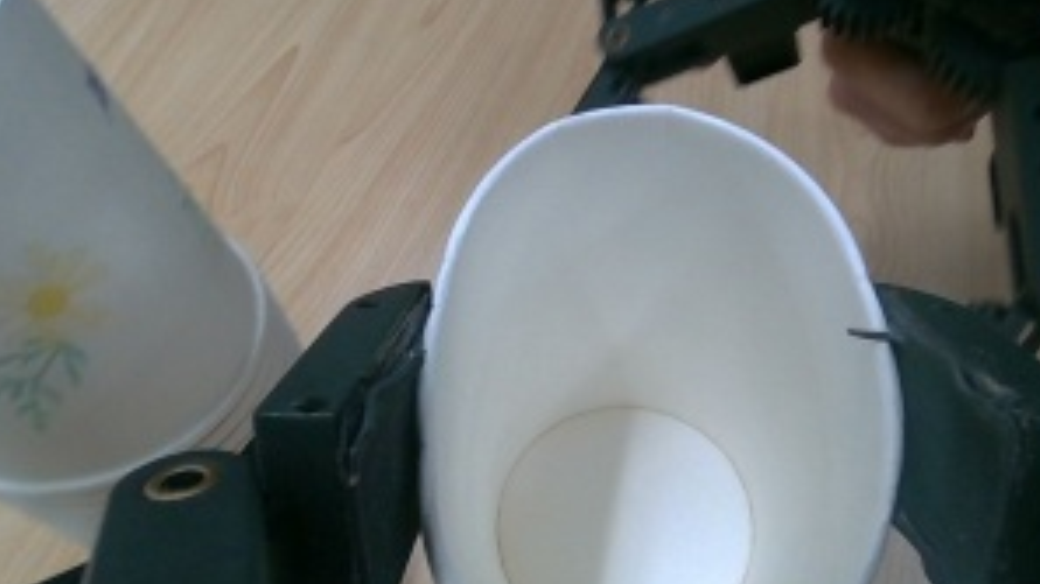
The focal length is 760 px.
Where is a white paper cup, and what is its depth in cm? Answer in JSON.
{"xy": [660, 403], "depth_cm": 15.2}
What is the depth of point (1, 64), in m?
0.10
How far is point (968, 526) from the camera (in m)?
0.08
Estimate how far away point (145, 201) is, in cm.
13.1
